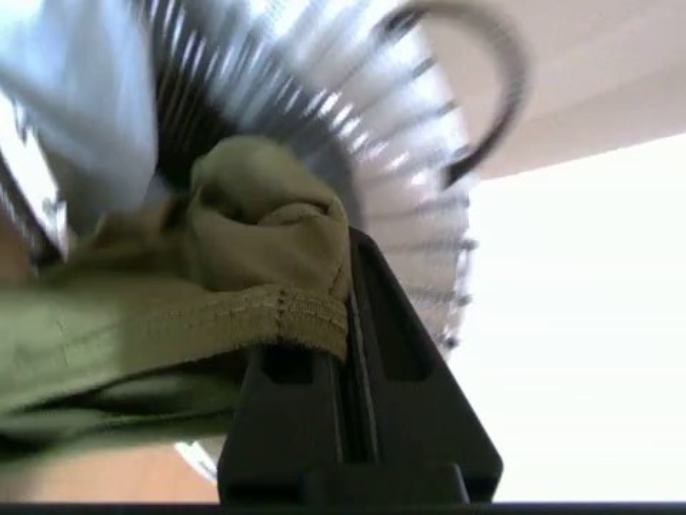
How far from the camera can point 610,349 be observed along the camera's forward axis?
2.268ft

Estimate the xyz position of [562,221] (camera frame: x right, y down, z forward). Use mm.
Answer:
(362, -61, 815)

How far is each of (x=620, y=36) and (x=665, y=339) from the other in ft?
1.25

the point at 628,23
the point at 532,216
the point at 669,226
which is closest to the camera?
the point at 628,23

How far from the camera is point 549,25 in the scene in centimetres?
55.3

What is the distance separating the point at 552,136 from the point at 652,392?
0.39m

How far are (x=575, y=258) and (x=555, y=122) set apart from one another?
0.711 ft

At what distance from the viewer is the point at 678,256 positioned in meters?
0.67

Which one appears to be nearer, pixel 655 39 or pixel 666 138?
pixel 655 39

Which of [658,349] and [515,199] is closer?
[658,349]

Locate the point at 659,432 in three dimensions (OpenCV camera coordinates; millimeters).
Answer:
(392, 219, 621)

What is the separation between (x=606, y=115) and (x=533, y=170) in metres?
0.20

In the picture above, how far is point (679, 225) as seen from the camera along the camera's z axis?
0.68m

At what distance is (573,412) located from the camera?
697 millimetres

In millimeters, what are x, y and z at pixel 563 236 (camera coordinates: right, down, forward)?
(361, -34, 807)

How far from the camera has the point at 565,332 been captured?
29.58 inches

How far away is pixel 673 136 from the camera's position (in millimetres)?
705

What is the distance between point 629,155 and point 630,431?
0.40 metres

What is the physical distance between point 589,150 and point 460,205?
45.7cm

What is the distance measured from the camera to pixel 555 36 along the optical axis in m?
0.57

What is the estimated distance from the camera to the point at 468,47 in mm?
607

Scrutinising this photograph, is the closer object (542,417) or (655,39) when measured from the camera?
(655,39)

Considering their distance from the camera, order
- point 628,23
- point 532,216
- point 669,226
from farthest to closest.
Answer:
point 532,216 → point 669,226 → point 628,23
